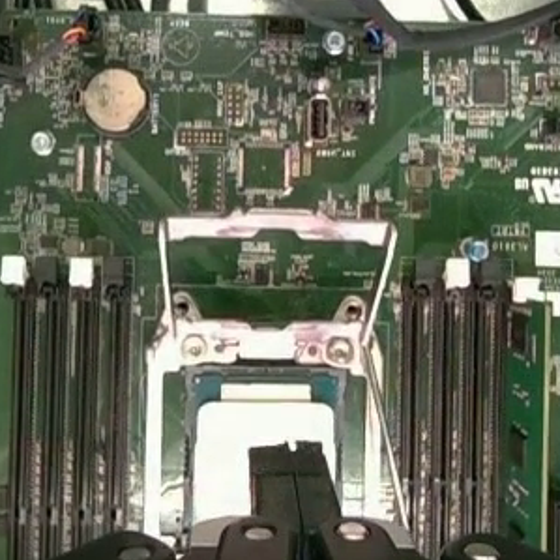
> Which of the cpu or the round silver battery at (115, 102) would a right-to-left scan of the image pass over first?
the cpu
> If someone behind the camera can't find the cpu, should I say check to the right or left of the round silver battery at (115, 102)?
right
